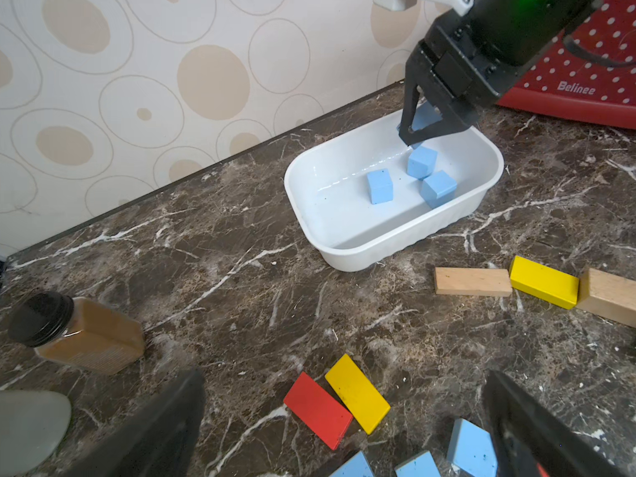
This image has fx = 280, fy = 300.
Q: Before grasping the white bin at (357, 231), should you move the gripper right?
A: Yes
Q: how far left-right is the light blue building block at (437, 191) relative to the hand
Roughly is fine.
A: Right: 11 centimetres
Q: What forward advance puts the fingertips level with the light blue building block at (437, 191)? Roughly is fine.
A: 26 centimetres
Q: Along the direction of approach, how far does the white bin at (357, 231) lie ahead of the tips? Roughly is fine.
A: 26 centimetres
